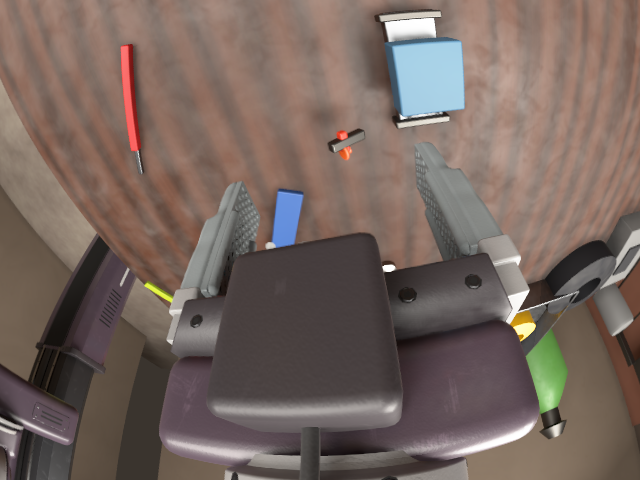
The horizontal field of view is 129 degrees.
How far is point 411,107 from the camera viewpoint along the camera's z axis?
0.714 feet

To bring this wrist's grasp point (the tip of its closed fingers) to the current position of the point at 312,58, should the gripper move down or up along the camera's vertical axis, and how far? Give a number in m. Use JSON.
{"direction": "up", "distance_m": 0.142}

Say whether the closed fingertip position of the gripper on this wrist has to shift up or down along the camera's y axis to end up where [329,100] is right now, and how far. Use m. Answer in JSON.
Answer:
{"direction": "up", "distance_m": 0.110}

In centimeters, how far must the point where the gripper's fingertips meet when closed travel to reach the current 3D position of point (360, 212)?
22.3

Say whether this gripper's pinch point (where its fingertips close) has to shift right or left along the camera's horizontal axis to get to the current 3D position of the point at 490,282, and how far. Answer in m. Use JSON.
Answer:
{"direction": "right", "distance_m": 0.037}

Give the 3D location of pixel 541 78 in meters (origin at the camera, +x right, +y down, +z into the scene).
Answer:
(0.262, -0.191, 0.224)

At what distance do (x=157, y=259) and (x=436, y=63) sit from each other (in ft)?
1.587

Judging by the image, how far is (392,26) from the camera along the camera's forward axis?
199mm

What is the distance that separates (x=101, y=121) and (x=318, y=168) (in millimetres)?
284

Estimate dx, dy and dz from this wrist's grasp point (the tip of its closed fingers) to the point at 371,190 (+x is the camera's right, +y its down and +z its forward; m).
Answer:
(0.058, -0.029, 0.193)

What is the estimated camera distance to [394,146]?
0.304 meters

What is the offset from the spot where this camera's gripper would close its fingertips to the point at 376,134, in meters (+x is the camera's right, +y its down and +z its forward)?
(0.056, -0.084, 0.139)

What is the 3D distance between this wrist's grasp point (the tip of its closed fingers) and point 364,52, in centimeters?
17.0

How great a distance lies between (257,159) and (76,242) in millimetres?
1938

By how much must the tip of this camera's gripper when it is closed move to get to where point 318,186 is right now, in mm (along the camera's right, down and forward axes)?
(-8, -33, 188)

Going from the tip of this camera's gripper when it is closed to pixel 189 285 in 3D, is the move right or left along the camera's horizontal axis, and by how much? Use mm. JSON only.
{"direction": "left", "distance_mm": 58}

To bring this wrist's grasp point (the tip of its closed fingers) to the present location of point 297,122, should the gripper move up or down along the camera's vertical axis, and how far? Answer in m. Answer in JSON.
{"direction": "up", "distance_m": 0.092}

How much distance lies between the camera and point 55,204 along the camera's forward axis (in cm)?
119.8

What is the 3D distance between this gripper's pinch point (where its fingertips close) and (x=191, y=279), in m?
0.090

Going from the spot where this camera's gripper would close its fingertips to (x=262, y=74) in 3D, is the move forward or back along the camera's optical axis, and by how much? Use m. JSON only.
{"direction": "forward", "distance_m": 0.090}
